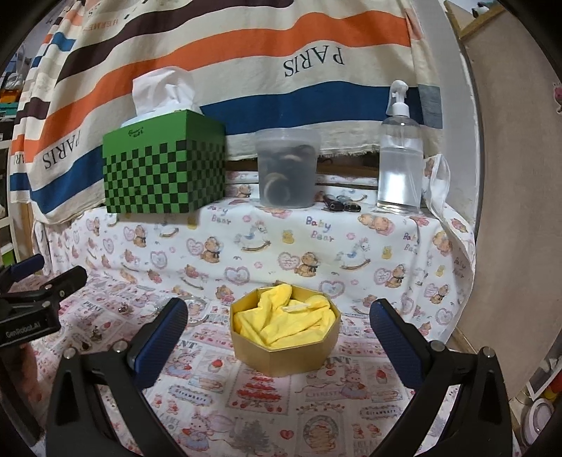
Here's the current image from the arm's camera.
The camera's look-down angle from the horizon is 13 deg.
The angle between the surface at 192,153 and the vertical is 0 deg.
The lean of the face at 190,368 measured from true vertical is 90 deg.
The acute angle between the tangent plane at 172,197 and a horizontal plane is 85 deg.
